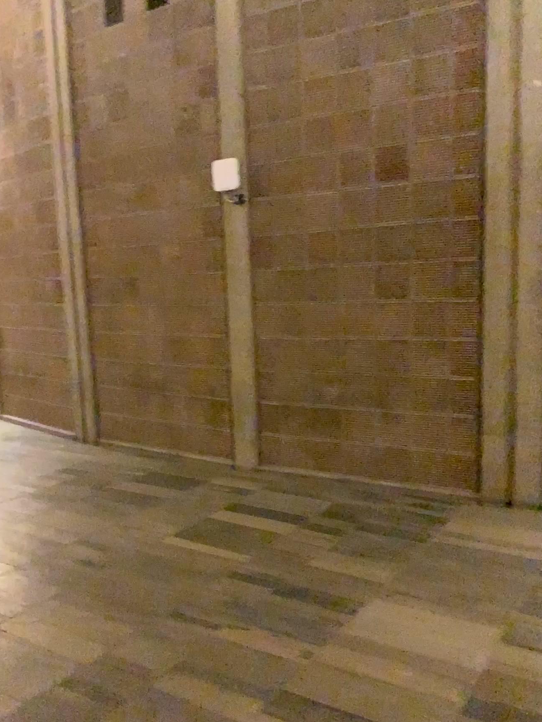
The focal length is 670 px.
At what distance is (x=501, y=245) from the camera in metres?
4.11

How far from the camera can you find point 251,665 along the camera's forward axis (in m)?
2.61

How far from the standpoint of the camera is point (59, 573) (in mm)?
3476

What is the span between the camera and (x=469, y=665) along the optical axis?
255 cm

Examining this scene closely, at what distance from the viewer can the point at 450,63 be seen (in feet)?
13.6

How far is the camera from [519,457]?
4201mm

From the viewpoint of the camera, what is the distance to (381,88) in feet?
14.3

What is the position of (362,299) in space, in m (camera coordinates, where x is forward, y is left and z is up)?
(4.61, -0.63, 0.42)

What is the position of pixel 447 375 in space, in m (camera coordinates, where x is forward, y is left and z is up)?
(4.39, -1.15, -0.09)

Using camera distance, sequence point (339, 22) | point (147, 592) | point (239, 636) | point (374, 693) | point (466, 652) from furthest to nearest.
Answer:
point (339, 22)
point (147, 592)
point (239, 636)
point (466, 652)
point (374, 693)

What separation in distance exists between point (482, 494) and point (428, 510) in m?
0.40

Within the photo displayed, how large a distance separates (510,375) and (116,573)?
2613mm

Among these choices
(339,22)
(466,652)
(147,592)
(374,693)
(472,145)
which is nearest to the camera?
(374,693)

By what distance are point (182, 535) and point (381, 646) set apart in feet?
5.20

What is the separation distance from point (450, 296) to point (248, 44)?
232cm

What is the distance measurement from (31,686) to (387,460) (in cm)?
281

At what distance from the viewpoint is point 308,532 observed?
13.0 feet

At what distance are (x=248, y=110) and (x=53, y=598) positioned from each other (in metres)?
3.50

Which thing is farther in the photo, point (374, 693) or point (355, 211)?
point (355, 211)

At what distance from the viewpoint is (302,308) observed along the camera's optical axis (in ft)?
15.9

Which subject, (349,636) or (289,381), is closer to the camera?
(349,636)

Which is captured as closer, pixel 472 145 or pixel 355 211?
pixel 472 145

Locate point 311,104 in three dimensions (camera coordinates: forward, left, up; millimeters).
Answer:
(4610, -280, 1762)
